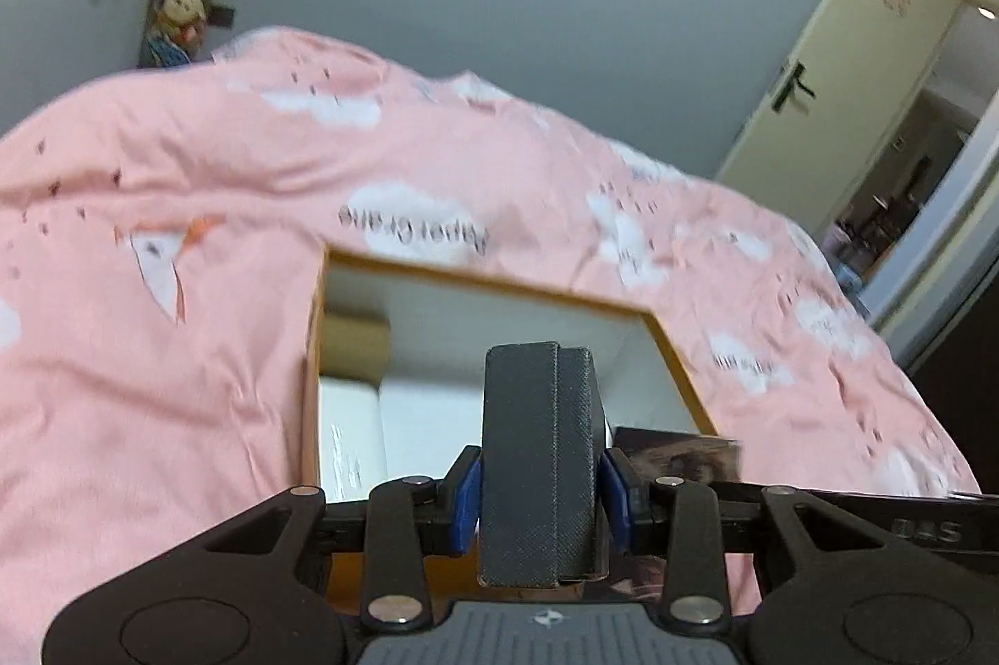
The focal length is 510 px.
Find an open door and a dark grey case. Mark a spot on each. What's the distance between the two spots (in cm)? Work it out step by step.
Open door: pixel (841, 78), depth ≈ 182.7 cm
Dark grey case: pixel (535, 456), depth ≈ 13.3 cm
Difference across the image ≈ 180.4 cm
Depth difference = 182.7 − 13.3 = 169.4 cm
Straight-line distance = √(difference across the image² + depth difference²) = √(180.4² + 169.4²) = 247.5 cm
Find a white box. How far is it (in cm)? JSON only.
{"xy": [346, 435], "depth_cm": 33.5}
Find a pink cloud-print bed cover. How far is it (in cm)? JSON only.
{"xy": [168, 188], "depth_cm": 36.5}
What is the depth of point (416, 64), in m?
1.75
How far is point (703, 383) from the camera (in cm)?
61.5
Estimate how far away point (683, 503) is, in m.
0.09
